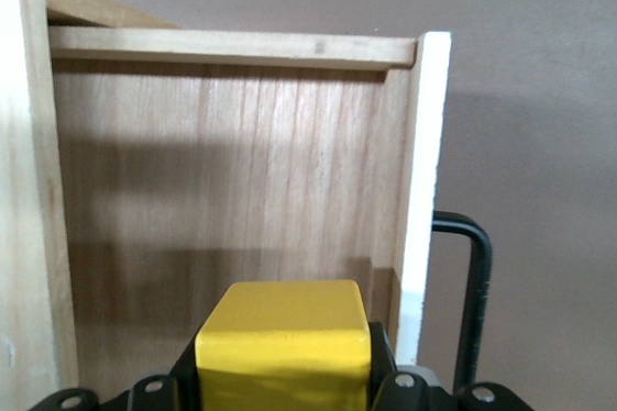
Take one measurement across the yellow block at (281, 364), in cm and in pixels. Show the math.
Physical size ≈ 5.0 cm
Endpoints: (197, 364), (370, 364)
Size in the image = 370 - 197 = 173 px
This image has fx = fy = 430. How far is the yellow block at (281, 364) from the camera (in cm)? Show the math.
Distance from the camera = focal length * physical size / size in the image = 430 * 5.0 / 173 = 12.4 cm
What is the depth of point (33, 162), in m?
0.152
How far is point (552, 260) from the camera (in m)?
0.339
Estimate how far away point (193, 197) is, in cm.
22.8
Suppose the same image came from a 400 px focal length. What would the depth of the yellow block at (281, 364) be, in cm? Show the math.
Distance from the camera = focal length * physical size / size in the image = 400 * 5.0 / 173 = 11.6 cm
